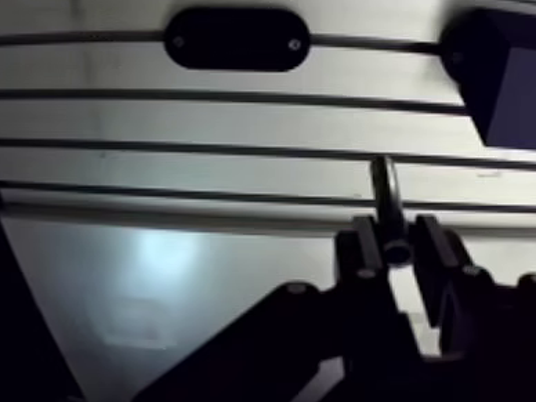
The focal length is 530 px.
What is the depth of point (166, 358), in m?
0.607
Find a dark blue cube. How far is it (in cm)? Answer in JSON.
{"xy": [532, 82], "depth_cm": 30.8}
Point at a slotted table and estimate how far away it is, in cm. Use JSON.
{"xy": [270, 126], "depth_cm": 41.7}
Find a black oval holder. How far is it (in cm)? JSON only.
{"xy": [235, 40], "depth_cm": 35.0}
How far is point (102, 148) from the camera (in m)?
0.434
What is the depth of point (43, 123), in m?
0.416
